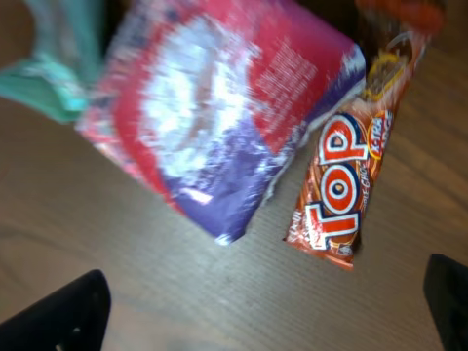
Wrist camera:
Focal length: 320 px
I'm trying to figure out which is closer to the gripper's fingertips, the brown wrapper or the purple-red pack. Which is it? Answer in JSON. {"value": "purple-red pack"}
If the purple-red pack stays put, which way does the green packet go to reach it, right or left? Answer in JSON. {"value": "right"}
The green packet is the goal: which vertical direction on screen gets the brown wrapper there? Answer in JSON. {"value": "down"}
